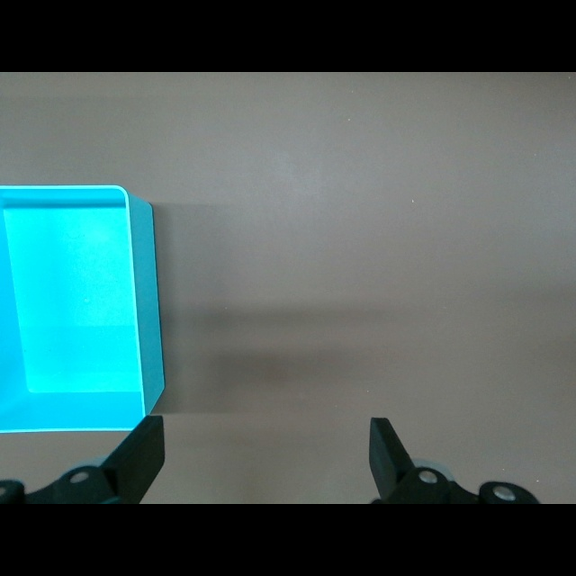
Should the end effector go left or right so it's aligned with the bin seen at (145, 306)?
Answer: Easy: left.
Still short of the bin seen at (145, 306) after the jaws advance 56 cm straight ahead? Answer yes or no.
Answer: No.
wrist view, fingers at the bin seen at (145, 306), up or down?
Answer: It has to go up to point at the bin seen at (145, 306).
